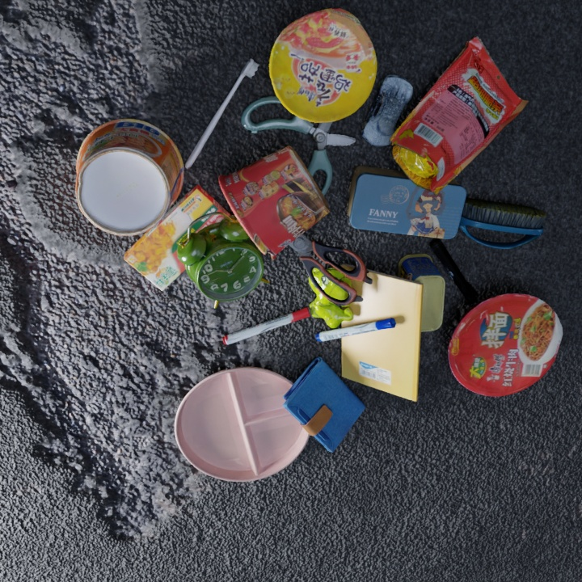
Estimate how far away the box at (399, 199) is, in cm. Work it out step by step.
Edges: (349, 195), (463, 211)
Real size across the view: about 17.2 cm
Apparent size = sqrt((463 - 349)^2 + (211 - 195)^2) = 115 px
Focal length: about 740 px
Distance from the camera = focal length * real size / apparent size = 740 * 17.2 / 115 = 110.7 cm
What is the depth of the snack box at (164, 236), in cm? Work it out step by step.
Edges: (214, 200), (141, 274)
Real size across the view: about 15.6 cm
Apparent size = sqrt((214 - 141)^2 + (274 - 200)^2) = 104 px
Distance from the camera = focal length * real size / apparent size = 740 * 15.6 / 104 = 111.0 cm
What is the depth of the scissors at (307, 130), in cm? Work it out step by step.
Edges: (241, 115), (332, 172)
Real size across the view: about 15.6 cm
Apparent size = sqrt((332 - 241)^2 + (172 - 115)^2) = 107 px
Distance from the camera = focal length * real size / apparent size = 740 * 15.6 / 107 = 107.9 cm
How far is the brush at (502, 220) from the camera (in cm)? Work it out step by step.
Edges: (460, 220), (543, 231)
Real size across the view: about 13.0 cm
Apparent size = sqrt((543 - 460)^2 + (231 - 220)^2) = 84 px
Distance from the camera = focal length * real size / apparent size = 740 * 13.0 / 84 = 114.5 cm
